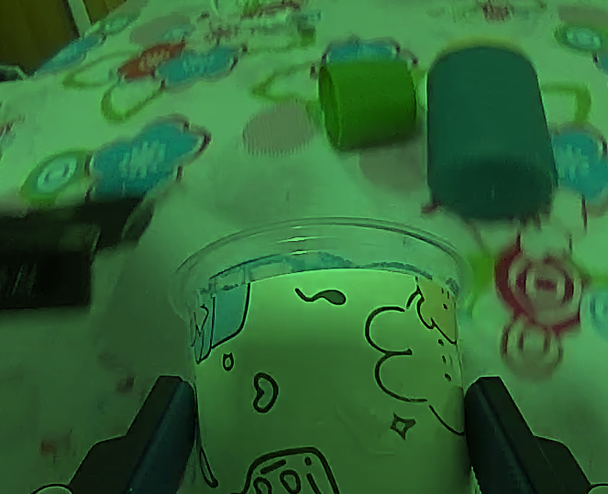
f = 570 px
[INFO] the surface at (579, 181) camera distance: 29.3 cm
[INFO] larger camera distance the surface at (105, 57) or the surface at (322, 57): the surface at (105, 57)
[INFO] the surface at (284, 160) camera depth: 34.0 cm
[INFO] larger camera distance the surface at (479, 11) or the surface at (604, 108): the surface at (479, 11)
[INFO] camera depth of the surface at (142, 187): 34.5 cm
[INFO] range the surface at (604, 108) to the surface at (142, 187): 31.1 cm
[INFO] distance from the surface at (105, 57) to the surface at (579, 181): 42.4 cm
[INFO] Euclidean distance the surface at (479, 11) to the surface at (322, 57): 15.7 cm
